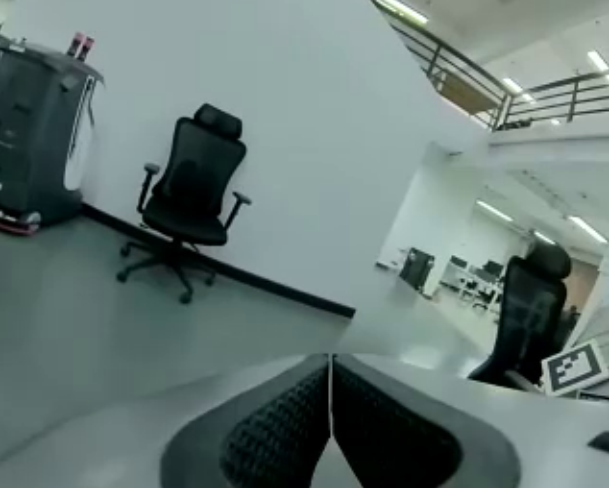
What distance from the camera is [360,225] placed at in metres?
2.21

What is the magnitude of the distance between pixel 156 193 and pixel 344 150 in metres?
1.34

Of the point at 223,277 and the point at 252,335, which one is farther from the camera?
the point at 223,277

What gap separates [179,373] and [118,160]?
61.96 inches

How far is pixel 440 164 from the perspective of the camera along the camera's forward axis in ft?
14.78

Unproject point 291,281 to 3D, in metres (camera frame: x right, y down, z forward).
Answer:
(-0.105, 0.293, 2.258)

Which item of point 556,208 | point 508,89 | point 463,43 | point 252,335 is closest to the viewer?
point 252,335

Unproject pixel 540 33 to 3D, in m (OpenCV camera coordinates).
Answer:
(3.566, -3.124, 2.901)

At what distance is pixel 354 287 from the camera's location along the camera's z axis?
7.670ft

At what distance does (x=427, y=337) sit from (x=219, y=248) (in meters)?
2.18

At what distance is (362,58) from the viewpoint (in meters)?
1.84

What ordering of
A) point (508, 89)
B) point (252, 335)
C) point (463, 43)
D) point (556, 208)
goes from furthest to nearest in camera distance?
point (463, 43)
point (556, 208)
point (508, 89)
point (252, 335)

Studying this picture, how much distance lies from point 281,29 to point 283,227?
1439mm

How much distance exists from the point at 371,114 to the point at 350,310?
1.58m

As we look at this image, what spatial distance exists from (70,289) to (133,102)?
4.278 ft

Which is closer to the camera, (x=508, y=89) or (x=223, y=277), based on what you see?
(x=223, y=277)

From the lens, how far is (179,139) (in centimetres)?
173.9

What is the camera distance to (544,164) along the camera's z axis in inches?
103.16

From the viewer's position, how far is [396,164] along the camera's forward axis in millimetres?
2110

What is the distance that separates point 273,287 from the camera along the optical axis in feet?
7.36

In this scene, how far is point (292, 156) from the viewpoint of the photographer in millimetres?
2003

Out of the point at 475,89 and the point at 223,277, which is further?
the point at 475,89

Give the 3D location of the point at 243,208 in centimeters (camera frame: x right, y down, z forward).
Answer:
(-44.6, -25.4, 206.4)
